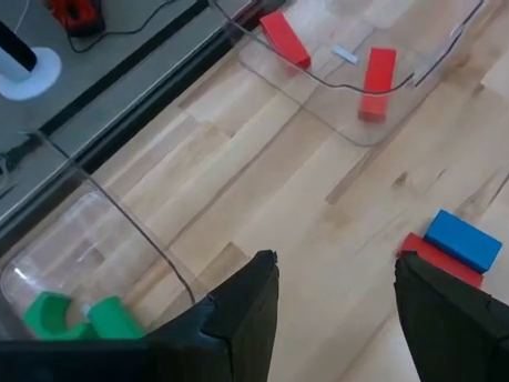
1. Should the gripper move right or left so that it ends up farther from the red block at x=416, y=244?
left
2. Relative to the green block at x=115, y=323, tell me if the red block at x=416, y=244 is right or left in the image.
right
3. For the green block at x=115, y=323 to end up at the blue block at x=452, y=234, does it shift right or left?
right
4. Looking from the green block at x=115, y=323 in the image, is the blue block at x=452, y=234 up or down?
up
5. Direction in the image for moving the green block at x=115, y=323 to the red block at x=416, y=244? Answer up or down.
up
6. fingertips short of the red block at x=416, y=244 after moving the gripper 40 centimeters forward?
No.
7. gripper goes 7 centimeters forward, fingertips past the green block at x=115, y=323?
No.
